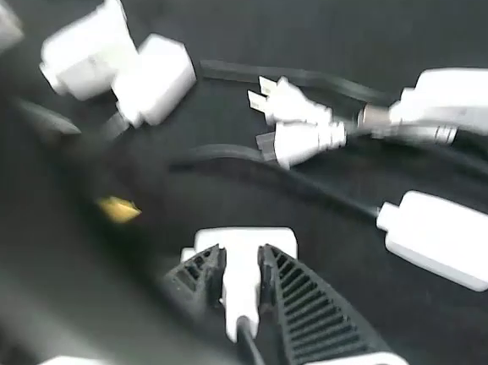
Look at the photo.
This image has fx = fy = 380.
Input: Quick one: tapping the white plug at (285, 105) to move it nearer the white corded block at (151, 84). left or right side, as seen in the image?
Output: right
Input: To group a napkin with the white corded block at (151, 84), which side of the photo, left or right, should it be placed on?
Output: left
